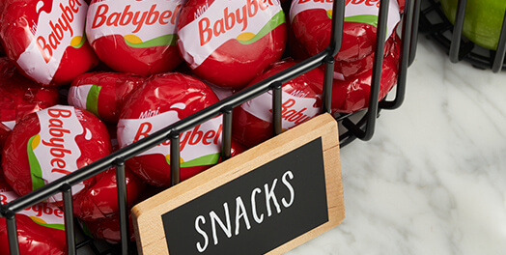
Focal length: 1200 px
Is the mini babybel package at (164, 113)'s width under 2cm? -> no
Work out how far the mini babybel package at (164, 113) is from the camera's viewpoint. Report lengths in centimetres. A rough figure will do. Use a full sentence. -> Measured from the camera, the mini babybel package at (164, 113) is 50cm away.
